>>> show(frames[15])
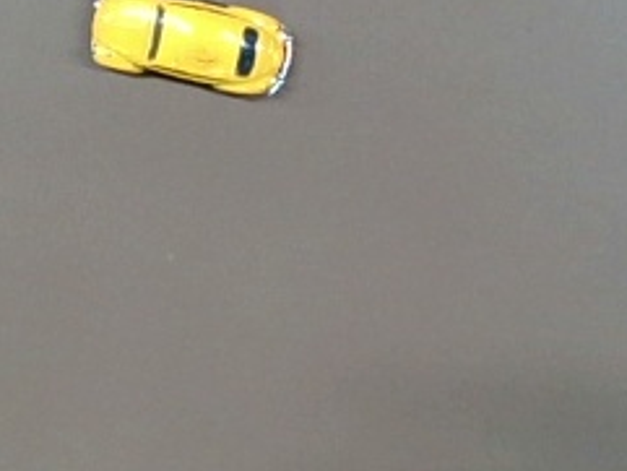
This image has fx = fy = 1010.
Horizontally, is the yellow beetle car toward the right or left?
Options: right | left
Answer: left
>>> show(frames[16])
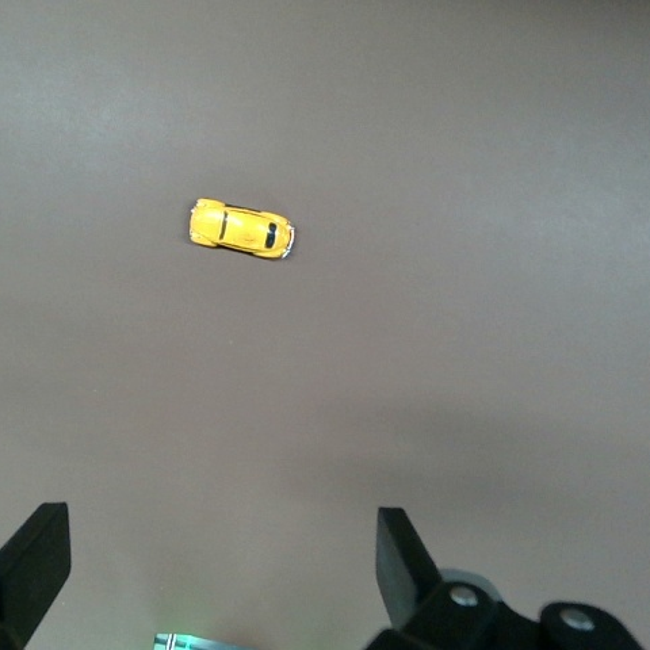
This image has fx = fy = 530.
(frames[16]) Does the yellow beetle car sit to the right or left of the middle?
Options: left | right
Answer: left
